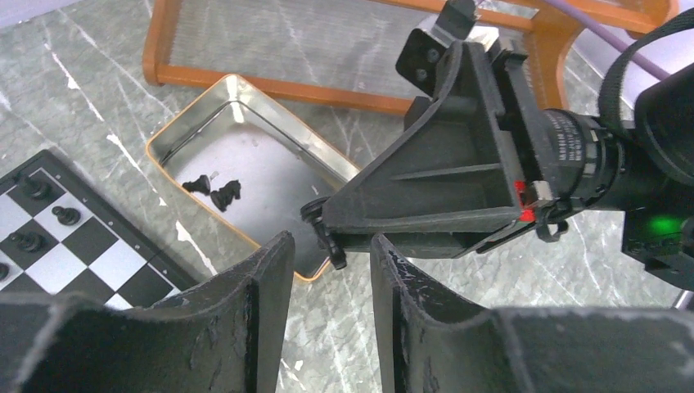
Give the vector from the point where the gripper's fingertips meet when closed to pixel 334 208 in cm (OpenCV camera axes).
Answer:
(0.1, -1.3, -0.3)

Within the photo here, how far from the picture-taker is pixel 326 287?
348 millimetres

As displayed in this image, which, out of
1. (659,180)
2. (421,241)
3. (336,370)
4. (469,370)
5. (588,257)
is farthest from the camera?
(588,257)

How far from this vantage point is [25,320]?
33 mm

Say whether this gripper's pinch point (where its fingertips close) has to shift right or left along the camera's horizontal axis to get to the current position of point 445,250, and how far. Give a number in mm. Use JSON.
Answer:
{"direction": "right", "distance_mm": 57}

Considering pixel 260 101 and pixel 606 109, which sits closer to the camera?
pixel 606 109

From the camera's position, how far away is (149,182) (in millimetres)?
342

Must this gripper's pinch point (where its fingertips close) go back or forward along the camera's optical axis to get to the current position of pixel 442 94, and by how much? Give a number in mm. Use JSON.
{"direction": "forward", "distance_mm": 20}

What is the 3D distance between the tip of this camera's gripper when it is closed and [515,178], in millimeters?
84

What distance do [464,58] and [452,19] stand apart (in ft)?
0.190

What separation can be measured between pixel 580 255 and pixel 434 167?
36.8 centimetres

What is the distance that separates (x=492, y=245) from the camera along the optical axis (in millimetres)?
190

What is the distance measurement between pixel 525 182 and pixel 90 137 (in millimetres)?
383

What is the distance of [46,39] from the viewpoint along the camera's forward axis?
0.363m

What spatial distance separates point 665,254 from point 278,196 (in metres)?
0.303

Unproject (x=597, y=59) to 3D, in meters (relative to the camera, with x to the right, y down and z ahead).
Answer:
(0.398, -0.220, 0.552)

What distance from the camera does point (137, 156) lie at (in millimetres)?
347

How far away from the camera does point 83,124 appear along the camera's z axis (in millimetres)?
345

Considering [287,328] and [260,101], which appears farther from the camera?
[260,101]

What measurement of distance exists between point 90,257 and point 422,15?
19.04 inches

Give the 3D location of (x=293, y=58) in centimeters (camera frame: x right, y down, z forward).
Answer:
(-6.3, -16.8, 42.2)

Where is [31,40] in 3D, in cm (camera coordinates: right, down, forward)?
(-32.4, -16.3, 36.0)

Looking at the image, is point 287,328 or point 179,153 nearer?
point 287,328

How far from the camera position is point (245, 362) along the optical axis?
8.0cm

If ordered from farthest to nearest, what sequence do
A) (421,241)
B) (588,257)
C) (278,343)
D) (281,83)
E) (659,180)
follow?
1. (588,257)
2. (281,83)
3. (659,180)
4. (421,241)
5. (278,343)

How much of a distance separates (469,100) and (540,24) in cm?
42.6

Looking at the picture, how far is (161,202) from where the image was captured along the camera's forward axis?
33.9cm
